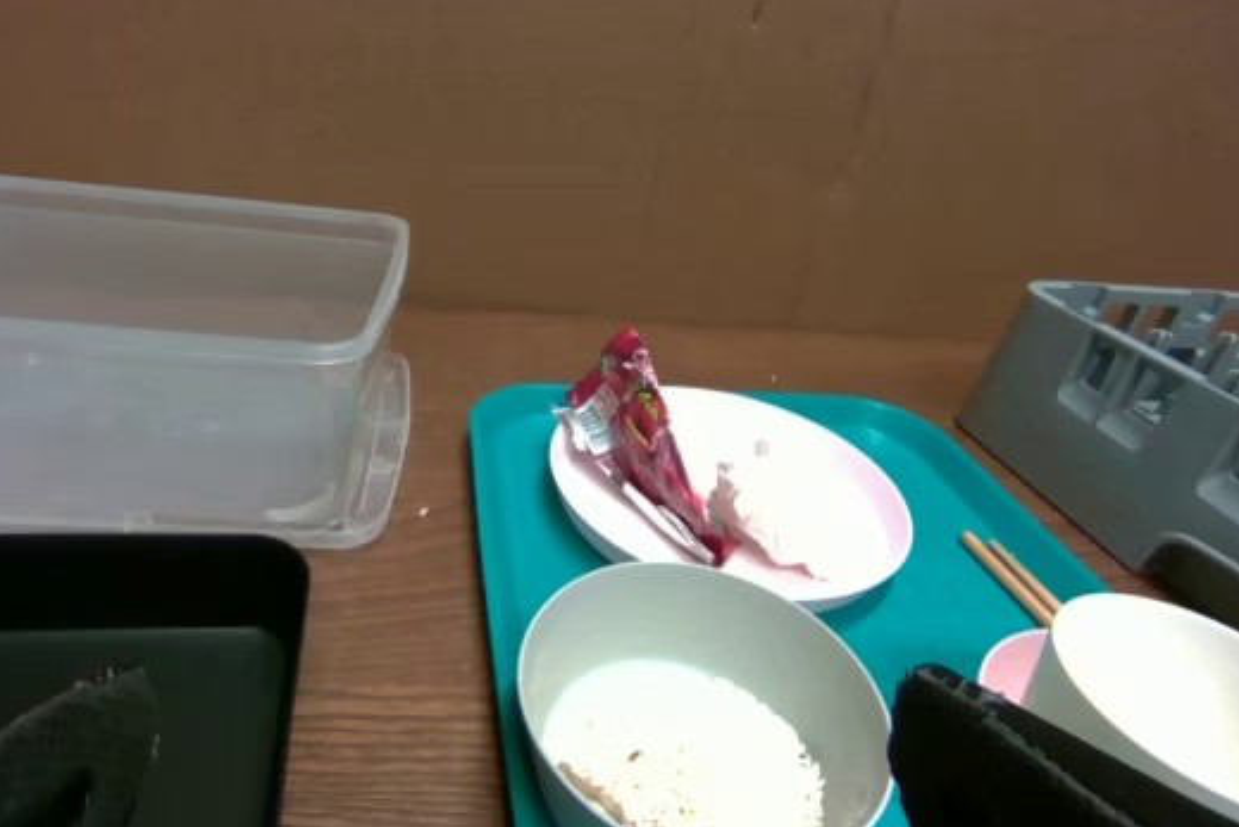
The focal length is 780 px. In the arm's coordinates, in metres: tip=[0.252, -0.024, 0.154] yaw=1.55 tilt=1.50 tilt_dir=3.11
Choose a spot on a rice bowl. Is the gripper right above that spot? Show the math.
Rice bowl: pixel (699, 706)
Spot straight below the gripper: below the picture
Error right in the picture ≈ 0.083 m
Error up in the picture ≈ 0.129 m
Picture right, in the arm's axes = (cos(yaw), sin(yaw)) = (cos(1.55), sin(1.55)) = (0.021, 1.000)
Picture up, in the arm's axes = (-sin(yaw), cos(yaw)) = (-1.000, 0.021)
Move = error right * picture right + error up * picture up = 0.083 * (0.021, 1.000) + 0.129 * (-1.000, 0.021) = (-0.127, 0.086) m
Goal = tip + move = (0.252, -0.024) + (-0.127, 0.086) = (0.125, 0.062) m
Distance to move = sqrt((-0.127)^2 + 0.086^2) = 0.153 m
Lined up (within 0.02 m)? 0.153 >= 0.02, so no
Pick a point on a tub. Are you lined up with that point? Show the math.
Tub: pixel (72, 349)
Spot straight below the gripper: below the picture
Error right in the picture ≈ -0.166 m
Error up in the picture ≈ 0.203 m
Picture right, in the arm's axes = (cos(yaw), sin(yaw)) = (cos(1.55), sin(1.55)) = (0.021, 1.000)
Picture up, in the arm's axes = (-sin(yaw), cos(yaw)) = (-1.000, 0.021)
Move = error right * picture right + error up * picture up = -0.166 * (0.021, 1.000) + 0.203 * (-1.000, 0.021) = (-0.206, -0.162) m
Goal = tip + move = (0.252, -0.024) + (-0.206, -0.162) = (0.046, -0.186) m
Distance to move = sqrt((-0.206)^2 + (-0.162)^2) = 0.262 m
Lined up (within 0.02 m)? 0.262 >= 0.02, so no
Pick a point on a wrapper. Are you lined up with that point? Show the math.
Wrapper: pixel (639, 432)
Spot straight below the gripper: below the picture
Error right in the picture ≈ 0.073 m
Error up in the picture ≈ 0.273 m
Picture right, in the arm's axes = (cos(yaw), sin(yaw)) = (cos(1.55), sin(1.55)) = (0.021, 1.000)
Picture up, in the arm's axes = (-sin(yaw), cos(yaw)) = (-1.000, 0.021)
Move = error right * picture right + error up * picture up = 0.073 * (0.021, 1.000) + 0.273 * (-1.000, 0.021) = (-0.271, 0.079) m
Goal = tip + move = (0.252, -0.024) + (-0.271, 0.079) = (-0.019, 0.055) m
Distance to move = sqrt((-0.271)^2 + 0.079^2) = 0.282 m
Lined up (within 0.02 m)? 0.282 >= 0.02, so no
